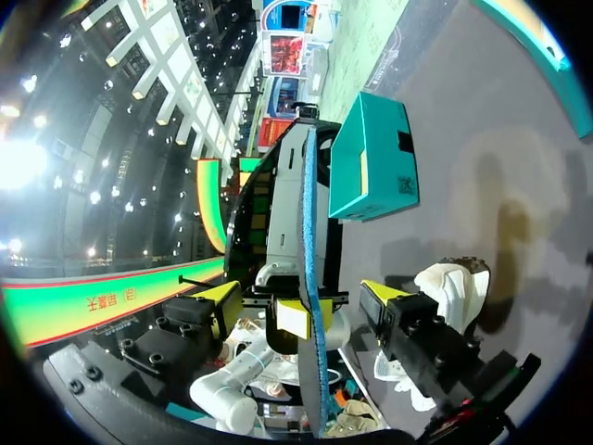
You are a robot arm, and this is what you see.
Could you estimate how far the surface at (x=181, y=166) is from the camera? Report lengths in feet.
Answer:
20.2ft
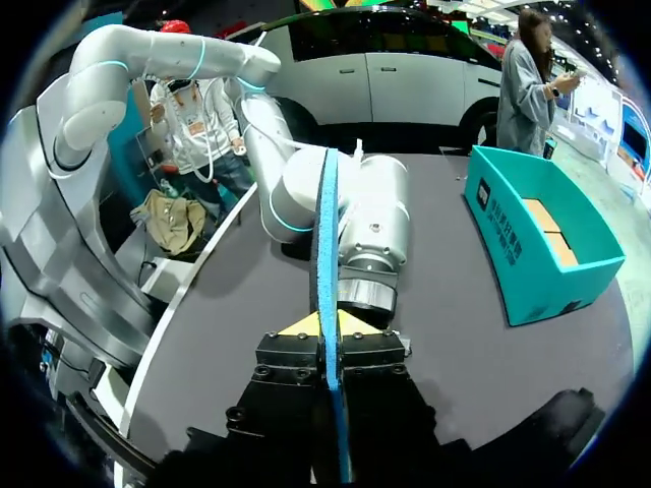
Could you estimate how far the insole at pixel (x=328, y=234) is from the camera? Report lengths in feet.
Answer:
0.3ft
